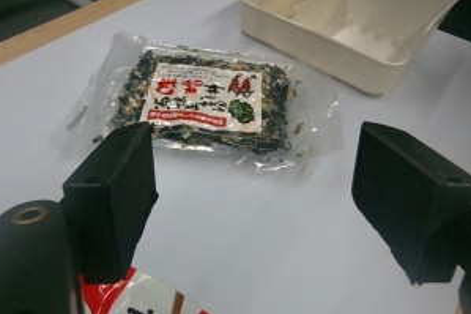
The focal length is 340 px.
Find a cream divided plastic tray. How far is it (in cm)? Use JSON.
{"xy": [350, 21], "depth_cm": 48.6}
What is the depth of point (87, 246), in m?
0.077
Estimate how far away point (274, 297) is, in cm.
25.3
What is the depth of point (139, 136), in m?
0.097
